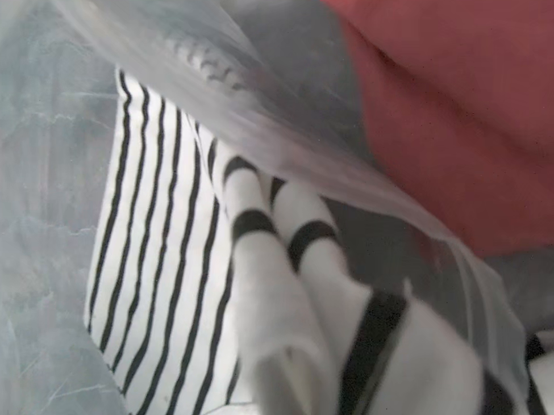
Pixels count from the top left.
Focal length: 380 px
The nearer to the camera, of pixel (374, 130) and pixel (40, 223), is pixel (374, 130).
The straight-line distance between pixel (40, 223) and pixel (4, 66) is one hundred seventy millimetres.
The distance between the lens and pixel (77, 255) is three hundred seventeen millimetres.
